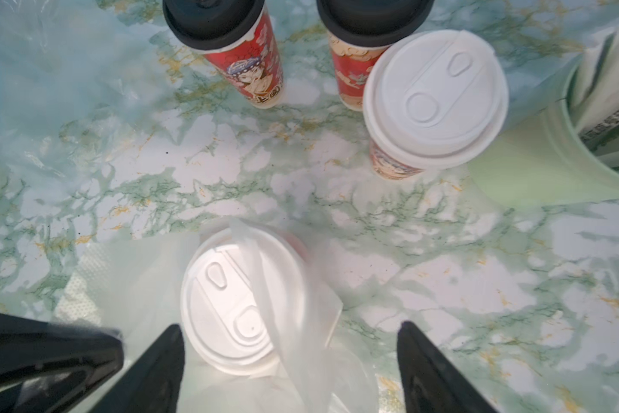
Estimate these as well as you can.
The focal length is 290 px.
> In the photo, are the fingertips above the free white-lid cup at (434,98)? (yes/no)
No.
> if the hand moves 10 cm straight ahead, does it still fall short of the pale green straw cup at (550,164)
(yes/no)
yes
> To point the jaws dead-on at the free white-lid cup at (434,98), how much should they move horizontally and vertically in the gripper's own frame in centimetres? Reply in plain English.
9.7 cm right and 4.6 cm up to line up with the free white-lid cup at (434,98).
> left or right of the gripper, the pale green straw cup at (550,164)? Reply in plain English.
That's right.
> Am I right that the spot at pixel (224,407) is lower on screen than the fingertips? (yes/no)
Yes.
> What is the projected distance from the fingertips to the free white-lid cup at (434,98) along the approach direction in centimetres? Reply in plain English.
The free white-lid cup at (434,98) is 12.8 cm ahead.
